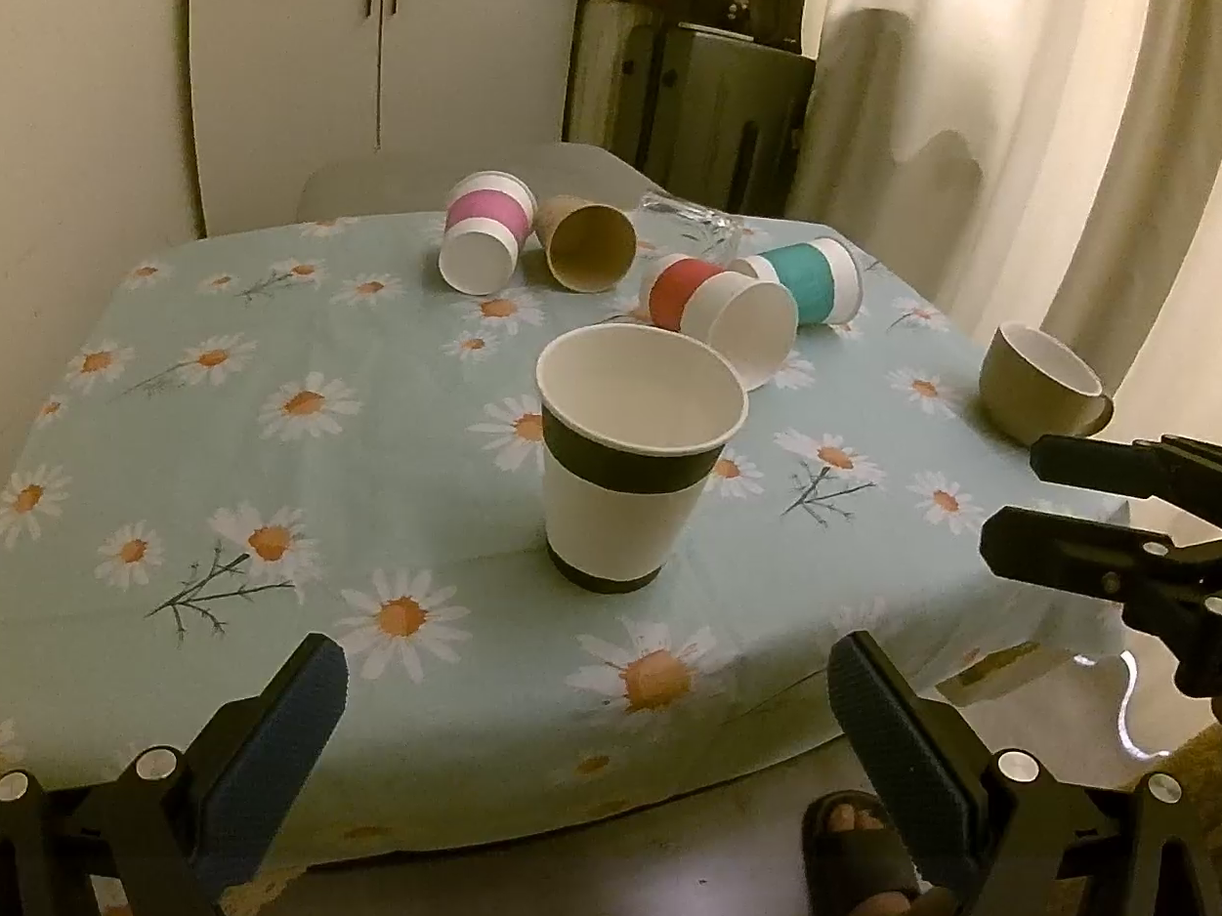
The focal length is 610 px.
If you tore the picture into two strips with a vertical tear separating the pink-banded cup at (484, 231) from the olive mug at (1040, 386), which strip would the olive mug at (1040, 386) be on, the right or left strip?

right

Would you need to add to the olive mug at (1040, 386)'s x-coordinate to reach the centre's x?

no

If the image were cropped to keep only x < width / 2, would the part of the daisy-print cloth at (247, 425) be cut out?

no

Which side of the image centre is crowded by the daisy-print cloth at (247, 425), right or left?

left

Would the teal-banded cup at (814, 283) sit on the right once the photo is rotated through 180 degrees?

no

